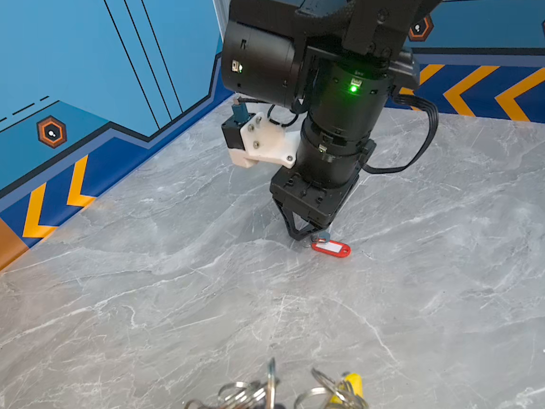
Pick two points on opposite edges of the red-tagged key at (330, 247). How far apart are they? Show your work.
Real span: about 4.7 cm
Endpoints: (312, 243), (350, 252)
Span in pixels = sqrt((350 - 312)^2 + (252 - 243)^2) = 39 px
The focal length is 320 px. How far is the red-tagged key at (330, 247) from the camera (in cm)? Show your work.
Distance from the camera = focal length * real span / span in pixels = 320 * 4.7 / 39 = 38.6 cm
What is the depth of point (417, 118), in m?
0.552
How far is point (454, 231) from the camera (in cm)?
37.5
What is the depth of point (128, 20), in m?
0.574
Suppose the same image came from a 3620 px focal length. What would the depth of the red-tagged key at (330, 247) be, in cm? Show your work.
Distance from the camera = focal length * real span / span in pixels = 3620 * 4.7 / 39 = 436.3 cm
